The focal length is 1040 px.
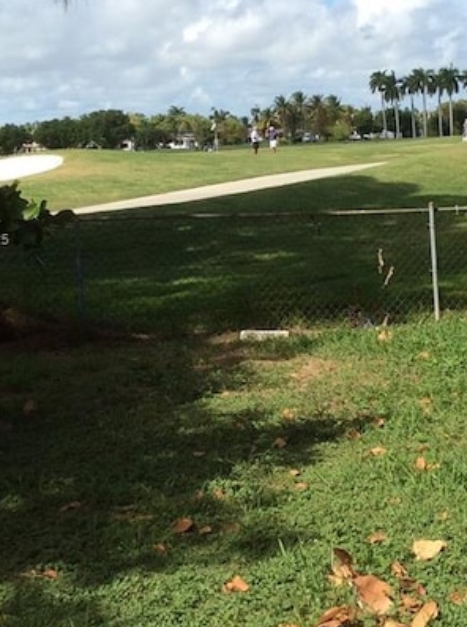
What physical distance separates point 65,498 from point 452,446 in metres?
1.83

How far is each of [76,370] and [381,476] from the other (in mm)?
3342

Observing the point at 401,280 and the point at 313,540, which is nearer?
the point at 313,540

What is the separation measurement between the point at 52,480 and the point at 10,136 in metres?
59.8

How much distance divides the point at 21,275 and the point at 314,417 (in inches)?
293

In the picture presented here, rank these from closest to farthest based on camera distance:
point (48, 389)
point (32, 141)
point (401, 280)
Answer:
point (48, 389) < point (401, 280) < point (32, 141)

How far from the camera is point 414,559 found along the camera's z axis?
12.2 feet

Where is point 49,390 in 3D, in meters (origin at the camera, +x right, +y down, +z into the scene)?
(-1.19, 0.50, 6.90)

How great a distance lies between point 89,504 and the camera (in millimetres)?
4649

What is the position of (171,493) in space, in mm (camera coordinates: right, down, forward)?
(-271, 793, 4700)

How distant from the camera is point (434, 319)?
8.24m

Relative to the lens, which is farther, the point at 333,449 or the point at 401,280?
the point at 401,280

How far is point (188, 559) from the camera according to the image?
3.93m

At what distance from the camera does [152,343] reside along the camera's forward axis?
8410mm

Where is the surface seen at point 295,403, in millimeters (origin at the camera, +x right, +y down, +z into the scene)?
(369, 525, 6131)

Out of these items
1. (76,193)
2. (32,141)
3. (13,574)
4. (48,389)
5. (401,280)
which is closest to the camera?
(13,574)

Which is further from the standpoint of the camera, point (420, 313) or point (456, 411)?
point (420, 313)

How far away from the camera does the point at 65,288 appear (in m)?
11.6

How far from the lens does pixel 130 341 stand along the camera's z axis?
8524 mm

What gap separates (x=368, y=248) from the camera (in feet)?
43.6

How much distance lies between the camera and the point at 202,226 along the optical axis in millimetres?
17741

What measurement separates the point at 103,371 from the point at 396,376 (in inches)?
82.3

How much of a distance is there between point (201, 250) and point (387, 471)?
10.1 metres
